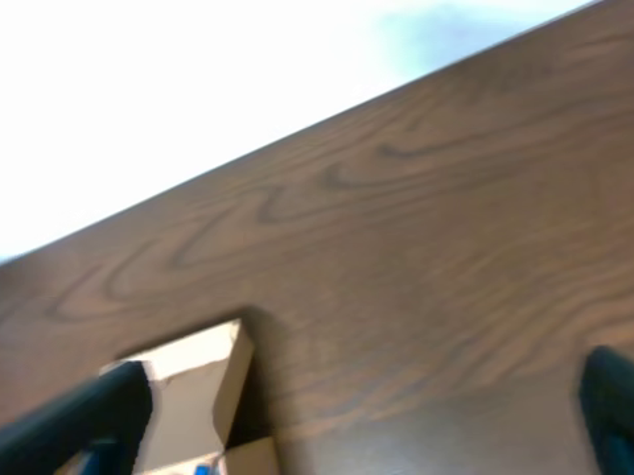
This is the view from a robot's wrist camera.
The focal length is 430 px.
Find the distance between pixel column 460, row 230 and the camera. (in inches)
=> 17.8 inches
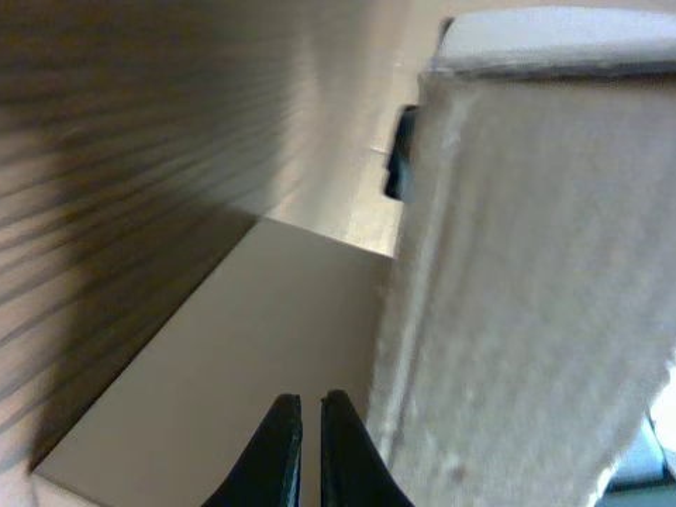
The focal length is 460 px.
Find the distance between pixel column 254, row 380 and the camera. (in inches)
=> 7.1 inches
